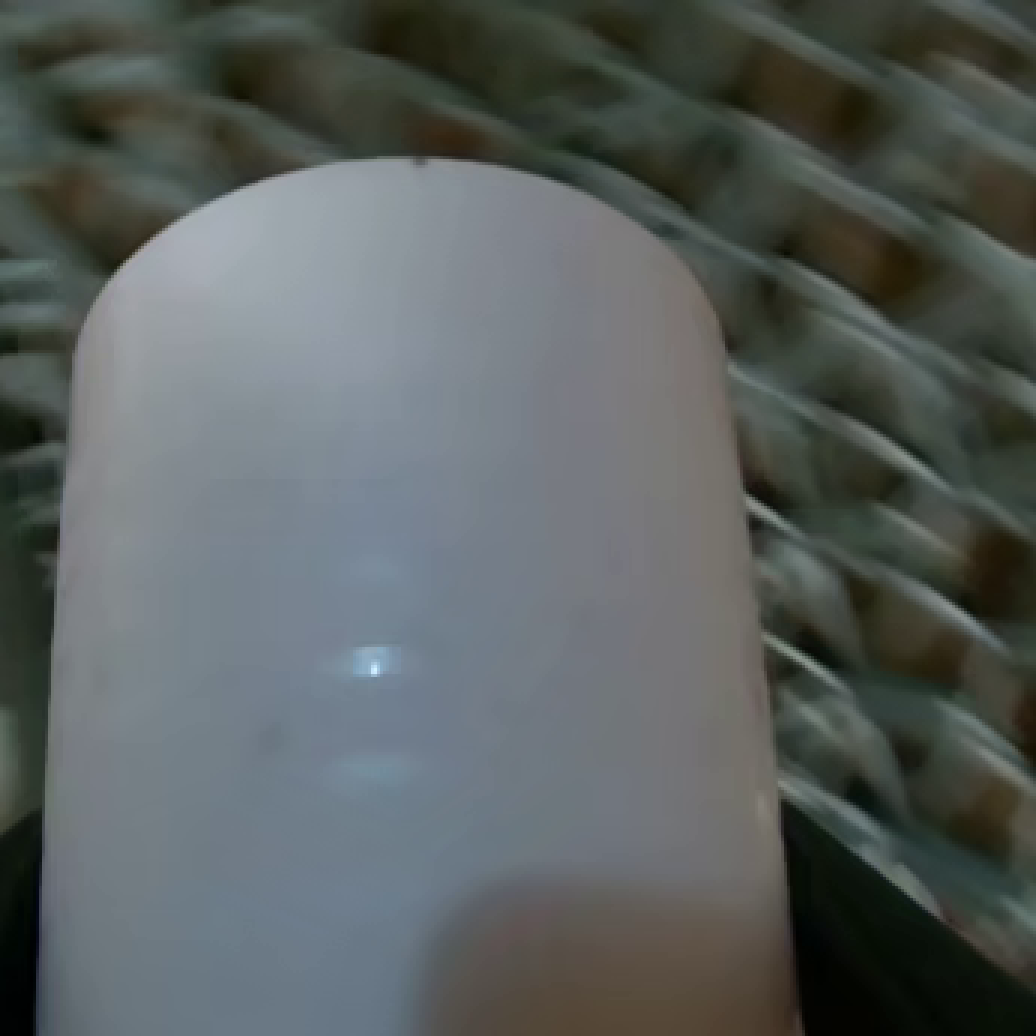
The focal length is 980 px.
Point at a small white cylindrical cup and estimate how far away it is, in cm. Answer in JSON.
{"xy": [402, 600], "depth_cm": 6.9}
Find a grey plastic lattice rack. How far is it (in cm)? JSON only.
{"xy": [1028, 450], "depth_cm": 32.1}
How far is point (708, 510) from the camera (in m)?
0.08
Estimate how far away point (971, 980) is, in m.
0.07
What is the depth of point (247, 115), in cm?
34.2
